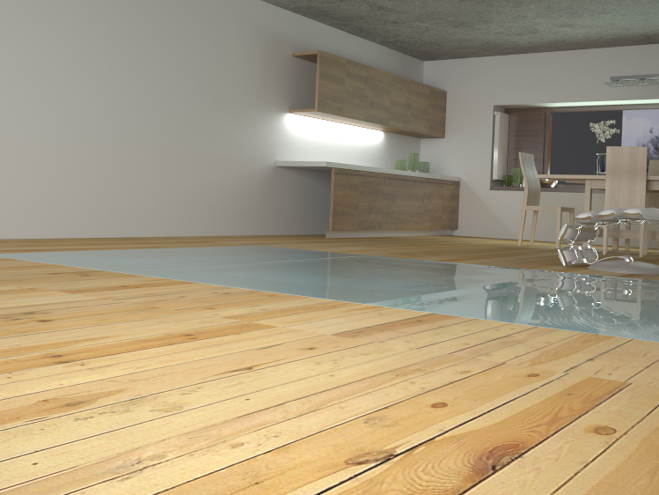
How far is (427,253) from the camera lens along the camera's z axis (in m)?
6.35

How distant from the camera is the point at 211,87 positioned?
294 inches

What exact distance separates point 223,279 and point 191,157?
3.95m

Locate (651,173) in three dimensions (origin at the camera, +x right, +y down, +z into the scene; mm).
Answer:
(3625, -838, 8741)

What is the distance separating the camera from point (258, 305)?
9.14 feet

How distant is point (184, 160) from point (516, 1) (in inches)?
142

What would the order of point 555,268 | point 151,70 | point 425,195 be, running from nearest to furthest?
point 555,268 → point 151,70 → point 425,195

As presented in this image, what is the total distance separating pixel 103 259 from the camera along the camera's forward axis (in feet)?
14.4

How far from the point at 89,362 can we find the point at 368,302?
56.3 inches

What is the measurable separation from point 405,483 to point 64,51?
5.78 meters

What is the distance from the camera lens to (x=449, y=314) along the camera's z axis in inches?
108

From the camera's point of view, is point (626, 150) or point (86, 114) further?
point (626, 150)

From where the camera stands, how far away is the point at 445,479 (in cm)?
110

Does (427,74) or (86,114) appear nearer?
(86,114)

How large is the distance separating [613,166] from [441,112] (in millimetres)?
3777

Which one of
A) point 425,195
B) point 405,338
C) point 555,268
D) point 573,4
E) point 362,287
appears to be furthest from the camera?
point 425,195

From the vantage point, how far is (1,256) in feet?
14.1

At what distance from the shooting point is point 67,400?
55.8 inches

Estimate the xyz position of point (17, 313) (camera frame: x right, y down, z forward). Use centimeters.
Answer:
(-94, 20, 237)

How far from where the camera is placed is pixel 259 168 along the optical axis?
322 inches

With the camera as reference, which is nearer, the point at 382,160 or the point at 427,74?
the point at 382,160

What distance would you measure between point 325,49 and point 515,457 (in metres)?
8.21

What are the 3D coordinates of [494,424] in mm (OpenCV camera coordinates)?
(288, 307, 1379)
